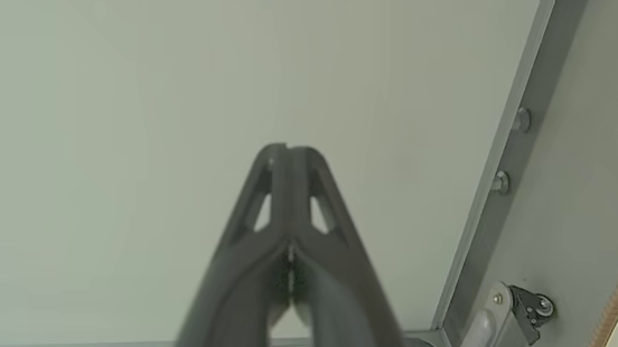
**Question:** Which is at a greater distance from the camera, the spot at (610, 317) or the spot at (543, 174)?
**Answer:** spot at (543, 174)

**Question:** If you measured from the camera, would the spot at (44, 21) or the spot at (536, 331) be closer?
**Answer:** spot at (44, 21)

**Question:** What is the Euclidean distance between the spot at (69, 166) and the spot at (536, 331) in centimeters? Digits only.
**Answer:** 65

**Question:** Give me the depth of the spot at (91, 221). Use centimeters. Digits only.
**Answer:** 75

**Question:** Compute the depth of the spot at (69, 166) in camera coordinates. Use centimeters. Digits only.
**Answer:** 70

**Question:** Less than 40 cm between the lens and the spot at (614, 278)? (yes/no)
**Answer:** No.

